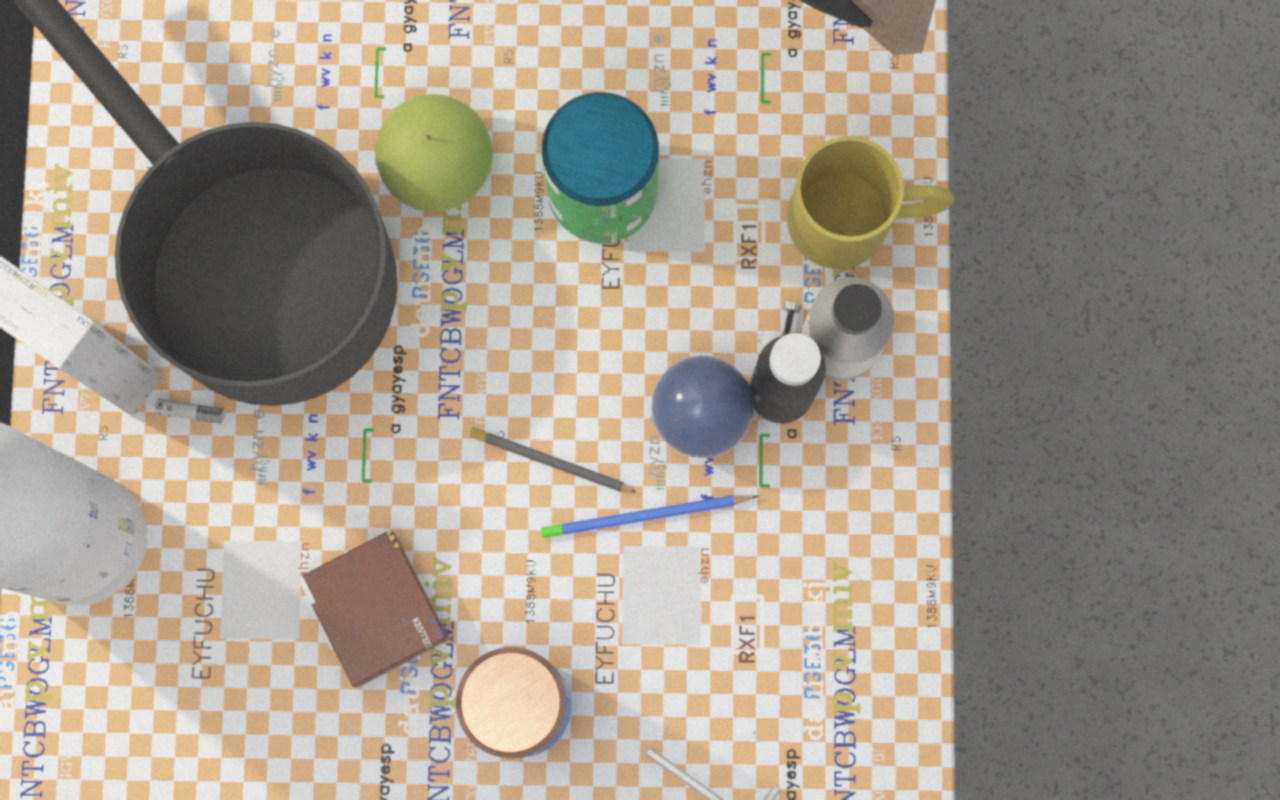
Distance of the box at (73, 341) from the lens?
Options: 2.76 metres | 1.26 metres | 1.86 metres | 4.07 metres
1.26 metres
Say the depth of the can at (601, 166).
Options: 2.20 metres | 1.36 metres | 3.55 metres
1.36 metres
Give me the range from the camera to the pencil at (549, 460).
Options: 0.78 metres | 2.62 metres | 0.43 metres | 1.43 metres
1.43 metres
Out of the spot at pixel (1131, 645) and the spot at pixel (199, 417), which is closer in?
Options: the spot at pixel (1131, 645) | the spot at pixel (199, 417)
the spot at pixel (199, 417)
